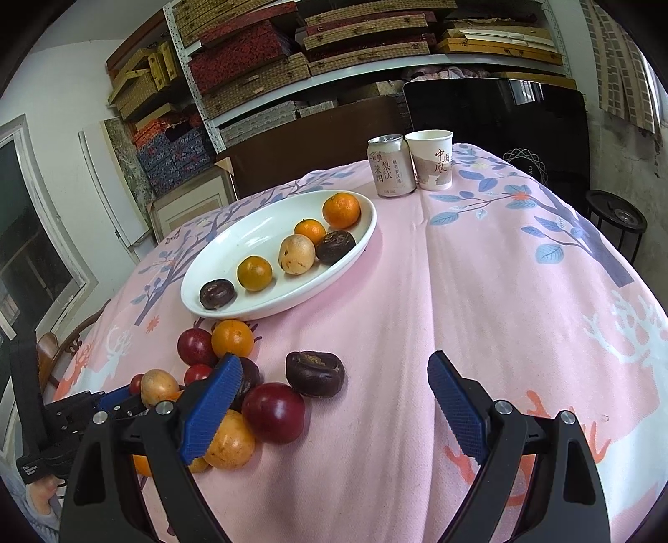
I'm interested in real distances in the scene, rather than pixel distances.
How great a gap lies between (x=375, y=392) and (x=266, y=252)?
0.24 meters

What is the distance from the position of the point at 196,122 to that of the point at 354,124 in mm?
915

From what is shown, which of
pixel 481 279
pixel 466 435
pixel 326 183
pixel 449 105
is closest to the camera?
pixel 466 435

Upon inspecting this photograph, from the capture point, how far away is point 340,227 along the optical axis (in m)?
0.31

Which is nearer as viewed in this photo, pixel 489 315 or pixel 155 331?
pixel 489 315

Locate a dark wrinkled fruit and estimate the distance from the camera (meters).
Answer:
(315, 373), 0.154 meters

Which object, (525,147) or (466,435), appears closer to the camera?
(466,435)

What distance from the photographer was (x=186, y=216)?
1.21m

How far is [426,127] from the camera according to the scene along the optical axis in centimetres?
84.4

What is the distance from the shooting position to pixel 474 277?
0.639ft

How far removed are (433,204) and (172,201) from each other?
1.40m

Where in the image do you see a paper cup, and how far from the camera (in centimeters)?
(432, 165), 31.7 centimeters

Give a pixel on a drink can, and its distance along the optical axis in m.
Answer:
(390, 171), 0.340 m

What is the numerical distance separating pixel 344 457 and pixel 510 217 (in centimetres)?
27.5

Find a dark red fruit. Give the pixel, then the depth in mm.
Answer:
(274,411), 134 mm

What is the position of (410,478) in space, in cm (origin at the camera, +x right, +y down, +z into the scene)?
(4.0, 10.3, 10.4)

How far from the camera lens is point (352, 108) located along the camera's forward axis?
2.980ft

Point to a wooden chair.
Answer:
(63,346)

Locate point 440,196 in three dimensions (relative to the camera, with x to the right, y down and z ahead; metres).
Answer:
(0.148, -0.123, 0.325)

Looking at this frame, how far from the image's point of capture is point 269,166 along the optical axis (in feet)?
3.57

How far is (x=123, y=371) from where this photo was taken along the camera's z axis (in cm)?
24.4

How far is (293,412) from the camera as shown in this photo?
140 mm

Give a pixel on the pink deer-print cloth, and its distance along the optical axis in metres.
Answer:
(480, 292), 0.181 metres
